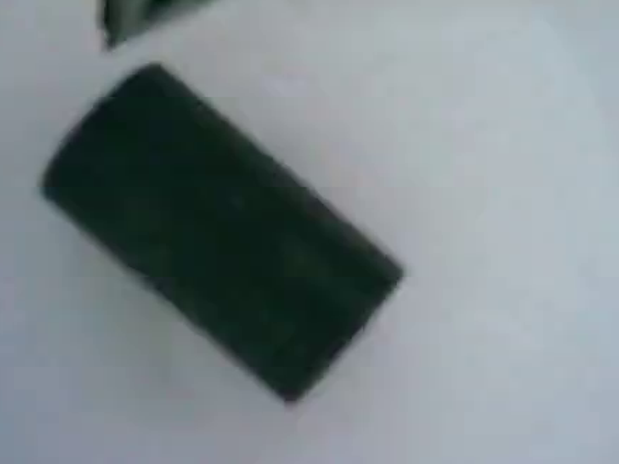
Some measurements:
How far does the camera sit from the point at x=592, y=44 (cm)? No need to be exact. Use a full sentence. From the lens, the point at x=592, y=44 is about 17 centimetres away.
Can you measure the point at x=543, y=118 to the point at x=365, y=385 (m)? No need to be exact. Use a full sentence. The Euclidean distance from the point at x=543, y=118 to the point at x=365, y=385 measures 0.09 metres.
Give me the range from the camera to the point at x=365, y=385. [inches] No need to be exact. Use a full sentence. The point at x=365, y=385 appears at a camera distance of 7 inches.
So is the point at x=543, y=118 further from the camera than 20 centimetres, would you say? No.
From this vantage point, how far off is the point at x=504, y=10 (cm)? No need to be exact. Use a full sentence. The range from the camera to the point at x=504, y=10 is 17 centimetres.
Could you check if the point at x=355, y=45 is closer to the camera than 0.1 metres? No.
